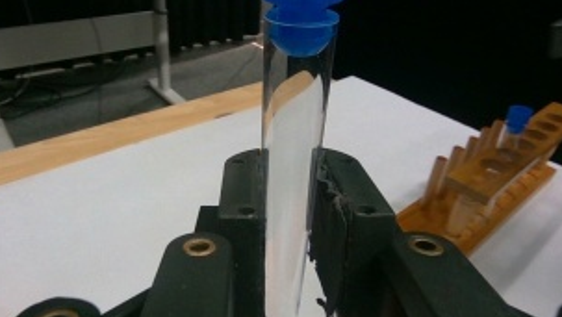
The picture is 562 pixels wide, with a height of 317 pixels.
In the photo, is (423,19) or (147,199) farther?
(423,19)

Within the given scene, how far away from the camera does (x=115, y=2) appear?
6.342 feet

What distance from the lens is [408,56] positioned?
1173mm

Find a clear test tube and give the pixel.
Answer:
(293, 178)

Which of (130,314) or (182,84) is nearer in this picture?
(130,314)

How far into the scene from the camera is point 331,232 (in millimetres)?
85

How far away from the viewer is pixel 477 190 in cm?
30.6

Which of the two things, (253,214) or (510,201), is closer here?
(253,214)

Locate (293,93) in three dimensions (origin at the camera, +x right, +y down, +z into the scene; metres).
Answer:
(0.002, -0.012, 0.073)

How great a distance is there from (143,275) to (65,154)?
22.8cm

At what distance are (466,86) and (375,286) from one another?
43.08 inches

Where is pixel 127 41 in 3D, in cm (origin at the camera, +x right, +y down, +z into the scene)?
(-69.6, -52.6, 178.2)

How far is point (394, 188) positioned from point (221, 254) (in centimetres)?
40.0

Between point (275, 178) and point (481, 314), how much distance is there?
0.042m

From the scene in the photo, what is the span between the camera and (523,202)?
434 mm

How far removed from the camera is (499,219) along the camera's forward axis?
397mm

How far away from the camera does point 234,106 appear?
0.607 metres

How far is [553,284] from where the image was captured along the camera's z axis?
13.90 inches
